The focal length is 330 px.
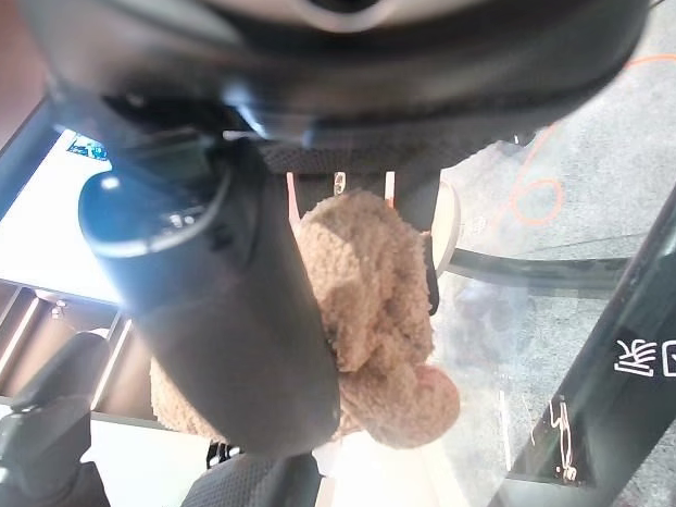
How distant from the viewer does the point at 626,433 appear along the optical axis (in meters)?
0.216

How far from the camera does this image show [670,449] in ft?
0.643

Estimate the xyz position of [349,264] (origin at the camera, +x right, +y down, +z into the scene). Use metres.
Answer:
(0.003, 0.003, 0.074)

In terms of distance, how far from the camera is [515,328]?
64.1cm

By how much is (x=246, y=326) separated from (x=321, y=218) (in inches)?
1.43

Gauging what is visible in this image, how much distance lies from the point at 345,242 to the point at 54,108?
54 mm

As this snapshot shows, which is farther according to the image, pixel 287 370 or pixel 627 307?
pixel 627 307

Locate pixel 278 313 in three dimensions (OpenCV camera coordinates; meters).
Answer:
(-0.010, 0.010, 0.055)

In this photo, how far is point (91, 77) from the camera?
44 mm

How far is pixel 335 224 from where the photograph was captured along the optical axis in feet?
0.257

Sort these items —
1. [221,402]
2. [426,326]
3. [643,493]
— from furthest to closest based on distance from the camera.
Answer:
[643,493]
[426,326]
[221,402]

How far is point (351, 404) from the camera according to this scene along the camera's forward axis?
0.262 feet

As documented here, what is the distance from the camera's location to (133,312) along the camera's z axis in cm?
4.8

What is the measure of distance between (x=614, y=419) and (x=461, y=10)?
291 millimetres

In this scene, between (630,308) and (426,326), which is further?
(630,308)

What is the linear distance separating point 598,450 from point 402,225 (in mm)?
268

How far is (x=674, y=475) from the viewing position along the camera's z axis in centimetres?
19.0

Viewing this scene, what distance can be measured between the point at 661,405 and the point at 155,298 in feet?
0.948

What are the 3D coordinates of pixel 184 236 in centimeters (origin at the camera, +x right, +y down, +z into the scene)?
(-2.1, -0.2, 4.4)

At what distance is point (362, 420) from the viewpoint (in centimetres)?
8.1

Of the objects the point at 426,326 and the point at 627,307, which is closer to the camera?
the point at 426,326

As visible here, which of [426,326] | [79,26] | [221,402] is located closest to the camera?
[79,26]
